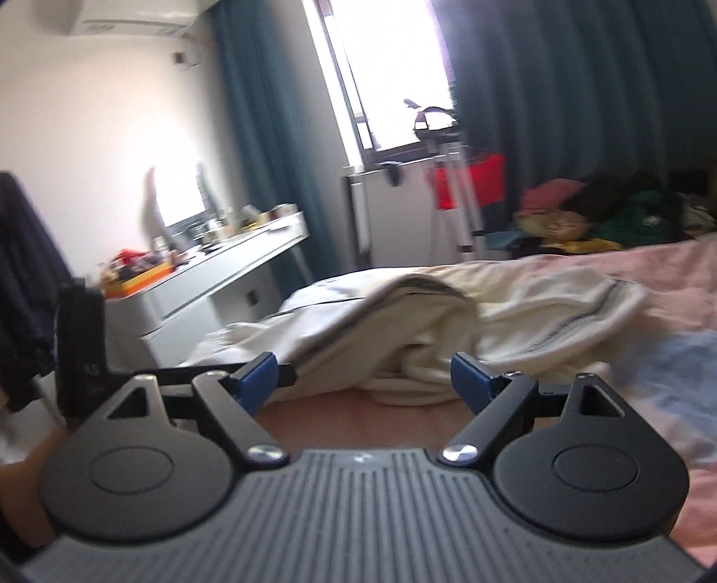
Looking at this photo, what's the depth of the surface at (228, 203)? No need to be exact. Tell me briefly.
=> Around 197 cm.
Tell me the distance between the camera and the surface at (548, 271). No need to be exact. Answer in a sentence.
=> It's about 60 cm away.
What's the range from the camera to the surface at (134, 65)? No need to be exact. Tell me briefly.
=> 126 cm from the camera.
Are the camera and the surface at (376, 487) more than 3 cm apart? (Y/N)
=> Y
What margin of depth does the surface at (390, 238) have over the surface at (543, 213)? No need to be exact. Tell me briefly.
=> 67 cm more distance.
